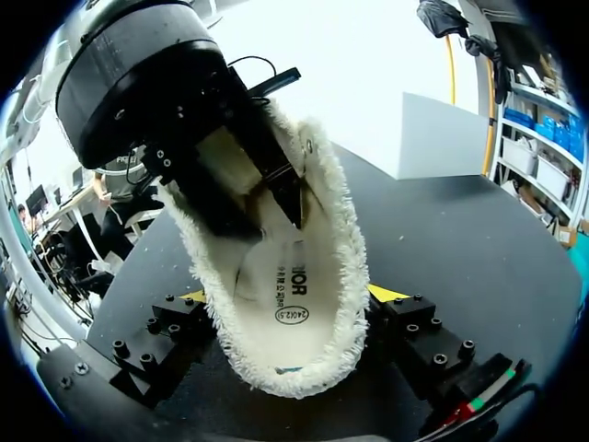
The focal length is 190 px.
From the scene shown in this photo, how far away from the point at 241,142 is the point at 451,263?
0.190m

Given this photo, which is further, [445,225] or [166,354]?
[445,225]

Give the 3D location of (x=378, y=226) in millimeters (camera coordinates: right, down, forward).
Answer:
(84, 7, 184)

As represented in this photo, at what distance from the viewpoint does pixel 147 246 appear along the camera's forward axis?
0.186 metres

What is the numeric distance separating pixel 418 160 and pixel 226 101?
293 millimetres

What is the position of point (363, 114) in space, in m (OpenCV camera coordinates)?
(0.132, -0.204, 0.325)

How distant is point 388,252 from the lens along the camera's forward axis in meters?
0.151

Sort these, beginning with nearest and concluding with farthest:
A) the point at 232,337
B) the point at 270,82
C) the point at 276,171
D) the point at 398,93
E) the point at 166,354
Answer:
the point at 166,354
the point at 232,337
the point at 270,82
the point at 276,171
the point at 398,93

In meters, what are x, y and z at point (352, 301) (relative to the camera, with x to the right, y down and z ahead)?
(0.023, 0.034, 0.072)

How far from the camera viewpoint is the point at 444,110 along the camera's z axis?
21.2 centimetres

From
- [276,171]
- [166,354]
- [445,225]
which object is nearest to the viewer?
[166,354]

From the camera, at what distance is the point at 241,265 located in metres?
0.123

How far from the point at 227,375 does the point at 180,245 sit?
0.486 ft

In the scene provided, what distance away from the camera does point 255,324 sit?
8.6cm

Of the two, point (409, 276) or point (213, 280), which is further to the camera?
point (409, 276)

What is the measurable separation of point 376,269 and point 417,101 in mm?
248

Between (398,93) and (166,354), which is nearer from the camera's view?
(166,354)

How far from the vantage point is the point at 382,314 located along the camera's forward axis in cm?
7.4

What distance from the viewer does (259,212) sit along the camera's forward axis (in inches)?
5.85

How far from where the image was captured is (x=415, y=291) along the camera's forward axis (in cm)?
11.4

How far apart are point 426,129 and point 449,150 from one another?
0.081 m

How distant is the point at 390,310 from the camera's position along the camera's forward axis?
6.8 centimetres

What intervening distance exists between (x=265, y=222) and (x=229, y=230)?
28 mm
